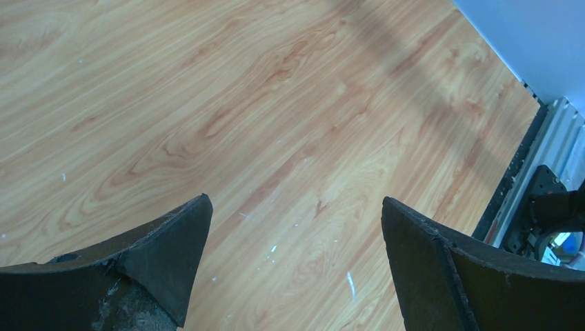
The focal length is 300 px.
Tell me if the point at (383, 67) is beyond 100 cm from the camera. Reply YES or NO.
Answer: NO
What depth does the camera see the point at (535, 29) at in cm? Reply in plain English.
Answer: The point at (535, 29) is at a depth of 58.6 cm.
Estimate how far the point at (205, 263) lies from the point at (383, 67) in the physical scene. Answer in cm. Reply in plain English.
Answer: The distance separating the point at (383, 67) and the point at (205, 263) is roughly 37.9 cm.
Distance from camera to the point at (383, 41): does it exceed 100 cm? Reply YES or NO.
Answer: NO
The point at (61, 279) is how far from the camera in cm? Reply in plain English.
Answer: The range from the camera to the point at (61, 279) is 5.5 cm.
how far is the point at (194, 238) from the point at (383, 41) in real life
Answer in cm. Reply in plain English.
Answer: The 3D distance between the point at (383, 41) and the point at (194, 238) comes to 46.6 cm.
